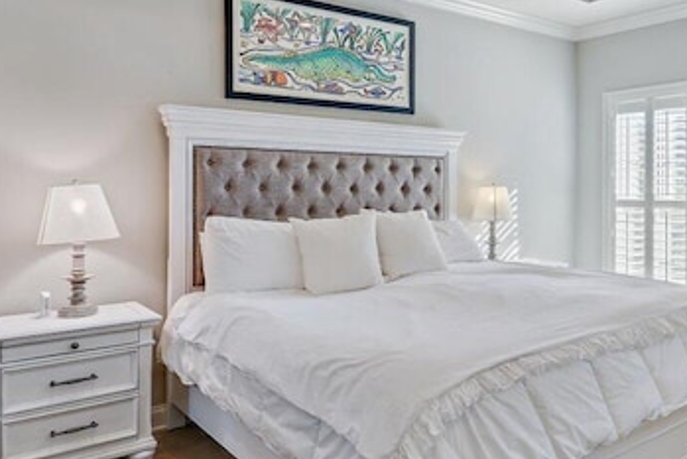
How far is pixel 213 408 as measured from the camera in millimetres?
3086

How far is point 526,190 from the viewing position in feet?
16.6

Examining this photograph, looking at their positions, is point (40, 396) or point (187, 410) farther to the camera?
point (187, 410)

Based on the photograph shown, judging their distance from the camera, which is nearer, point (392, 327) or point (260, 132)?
point (392, 327)

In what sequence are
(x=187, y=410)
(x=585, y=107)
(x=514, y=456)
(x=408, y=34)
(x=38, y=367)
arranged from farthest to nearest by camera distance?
(x=585, y=107)
(x=408, y=34)
(x=187, y=410)
(x=38, y=367)
(x=514, y=456)

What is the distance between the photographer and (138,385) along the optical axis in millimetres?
3083

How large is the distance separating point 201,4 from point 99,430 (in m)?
2.23

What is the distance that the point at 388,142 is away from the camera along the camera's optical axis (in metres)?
4.16

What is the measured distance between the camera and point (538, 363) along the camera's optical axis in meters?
1.88

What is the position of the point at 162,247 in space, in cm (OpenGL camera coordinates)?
(-94, -9, -357)

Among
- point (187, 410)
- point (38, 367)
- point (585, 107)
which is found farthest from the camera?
point (585, 107)

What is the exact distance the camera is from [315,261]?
3.30 meters

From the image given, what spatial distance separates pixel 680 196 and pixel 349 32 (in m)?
2.82

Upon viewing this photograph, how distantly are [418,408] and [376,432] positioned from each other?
0.43 ft

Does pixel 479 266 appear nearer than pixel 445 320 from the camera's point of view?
No

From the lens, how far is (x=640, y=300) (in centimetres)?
244

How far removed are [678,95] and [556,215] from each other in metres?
1.40

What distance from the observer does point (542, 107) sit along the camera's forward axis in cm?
513

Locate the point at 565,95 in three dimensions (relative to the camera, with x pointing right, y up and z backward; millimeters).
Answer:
(1974, 1187, -5292)

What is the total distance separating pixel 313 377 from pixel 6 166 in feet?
6.51

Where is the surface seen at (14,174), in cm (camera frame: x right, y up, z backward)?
(-149, 26, -319)

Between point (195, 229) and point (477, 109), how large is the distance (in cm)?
236

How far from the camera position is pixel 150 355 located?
315 cm
